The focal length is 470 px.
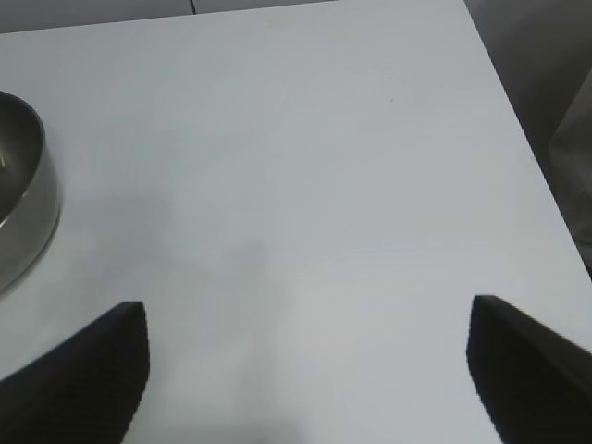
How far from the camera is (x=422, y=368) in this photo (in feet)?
1.03

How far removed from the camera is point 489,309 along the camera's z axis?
0.359 ft

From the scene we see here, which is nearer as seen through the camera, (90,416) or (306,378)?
(90,416)

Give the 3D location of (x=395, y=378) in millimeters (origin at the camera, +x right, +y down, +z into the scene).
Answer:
(63, 109, 311)

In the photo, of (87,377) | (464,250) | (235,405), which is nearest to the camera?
(87,377)

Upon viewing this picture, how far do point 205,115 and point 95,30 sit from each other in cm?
22.3

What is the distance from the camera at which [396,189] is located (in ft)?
1.35

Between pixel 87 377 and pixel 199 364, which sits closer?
pixel 87 377

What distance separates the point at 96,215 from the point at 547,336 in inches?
14.88

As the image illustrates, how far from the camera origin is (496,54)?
2.244ft

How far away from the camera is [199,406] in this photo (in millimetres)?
303

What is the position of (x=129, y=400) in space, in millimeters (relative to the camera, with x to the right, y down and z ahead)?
(-39, 43, 110)

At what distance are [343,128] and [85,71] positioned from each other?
297 mm

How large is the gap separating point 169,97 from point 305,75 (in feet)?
0.48

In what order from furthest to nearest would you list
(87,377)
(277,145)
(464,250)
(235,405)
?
(277,145) > (464,250) > (235,405) > (87,377)

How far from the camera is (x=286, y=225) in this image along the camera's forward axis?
0.39 meters

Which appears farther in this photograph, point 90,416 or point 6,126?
point 6,126

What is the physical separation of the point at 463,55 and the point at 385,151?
178mm

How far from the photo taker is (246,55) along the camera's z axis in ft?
1.78

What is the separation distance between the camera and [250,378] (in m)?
0.31

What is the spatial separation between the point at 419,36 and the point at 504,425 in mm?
524

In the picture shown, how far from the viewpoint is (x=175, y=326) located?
338 millimetres

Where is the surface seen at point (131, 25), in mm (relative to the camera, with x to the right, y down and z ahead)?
(-206, -230, 590)
